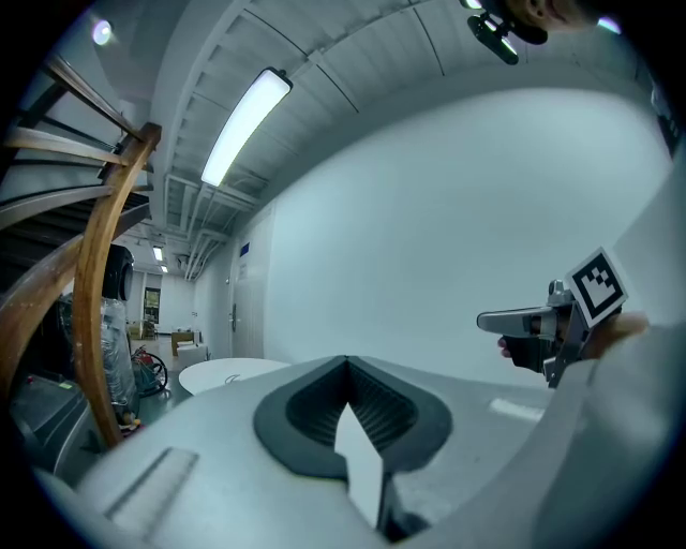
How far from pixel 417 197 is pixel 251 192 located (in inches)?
75.71

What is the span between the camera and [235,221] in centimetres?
208.4

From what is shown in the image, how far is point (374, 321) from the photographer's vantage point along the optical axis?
651mm

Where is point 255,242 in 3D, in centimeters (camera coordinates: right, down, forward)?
(-89.0, -32.7, 146.7)

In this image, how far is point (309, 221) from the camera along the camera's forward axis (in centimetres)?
99.4

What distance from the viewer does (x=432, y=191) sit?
1.857 ft

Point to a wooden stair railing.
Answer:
(90, 312)

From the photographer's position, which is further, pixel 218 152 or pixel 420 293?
pixel 218 152

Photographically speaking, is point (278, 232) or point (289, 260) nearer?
point (289, 260)

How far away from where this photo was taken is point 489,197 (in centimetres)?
43.4

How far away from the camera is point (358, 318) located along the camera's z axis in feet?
2.285

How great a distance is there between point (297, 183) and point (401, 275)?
1.098 metres

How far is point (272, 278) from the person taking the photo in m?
1.163

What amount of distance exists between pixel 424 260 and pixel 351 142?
912 mm

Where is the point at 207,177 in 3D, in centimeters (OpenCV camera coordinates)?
(-118.9, -84.8, 101.4)

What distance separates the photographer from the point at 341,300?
764mm

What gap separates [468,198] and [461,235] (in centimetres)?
14.9

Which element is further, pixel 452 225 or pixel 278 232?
pixel 278 232
